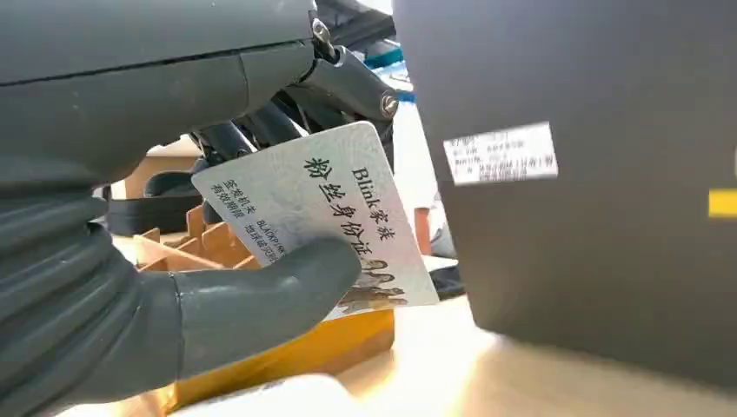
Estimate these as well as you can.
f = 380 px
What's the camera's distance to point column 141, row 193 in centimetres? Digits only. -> 104.5
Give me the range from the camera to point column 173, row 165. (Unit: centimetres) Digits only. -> 108.3
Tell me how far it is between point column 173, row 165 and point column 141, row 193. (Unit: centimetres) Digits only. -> 11.5
